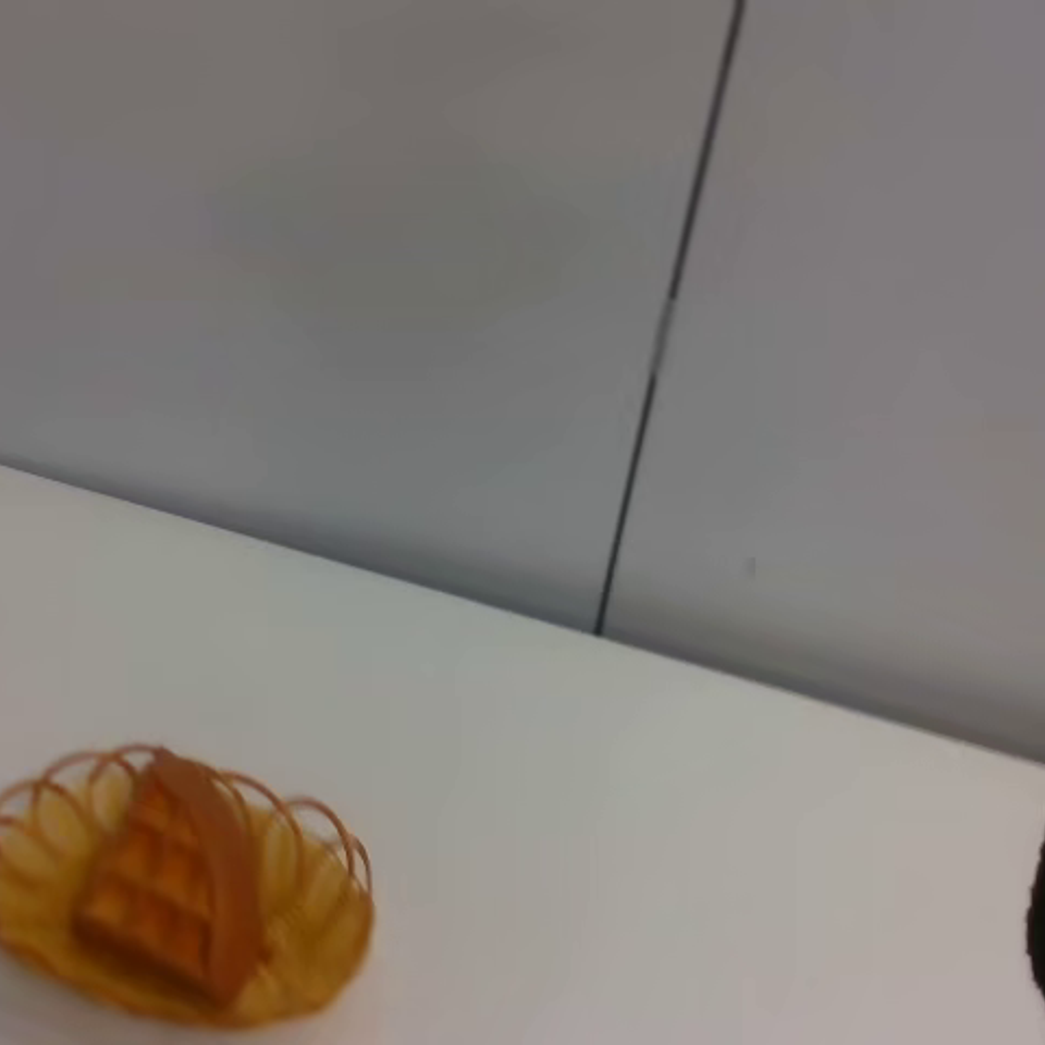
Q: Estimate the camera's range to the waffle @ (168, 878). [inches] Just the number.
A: 21.7
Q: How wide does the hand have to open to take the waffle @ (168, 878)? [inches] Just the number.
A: 2.8
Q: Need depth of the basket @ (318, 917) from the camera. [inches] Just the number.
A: 23.0
